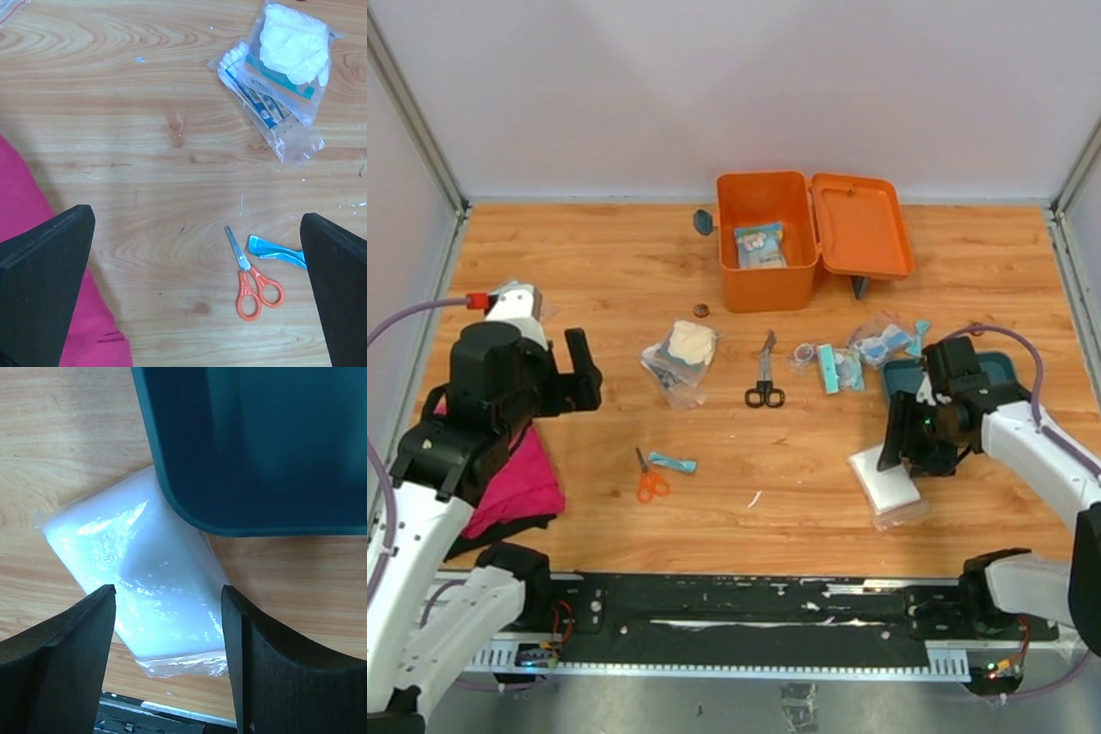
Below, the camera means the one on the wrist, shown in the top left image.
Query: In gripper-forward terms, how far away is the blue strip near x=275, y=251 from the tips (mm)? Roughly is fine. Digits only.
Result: 85
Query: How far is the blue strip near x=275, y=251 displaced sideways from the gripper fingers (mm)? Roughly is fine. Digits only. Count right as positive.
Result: 76
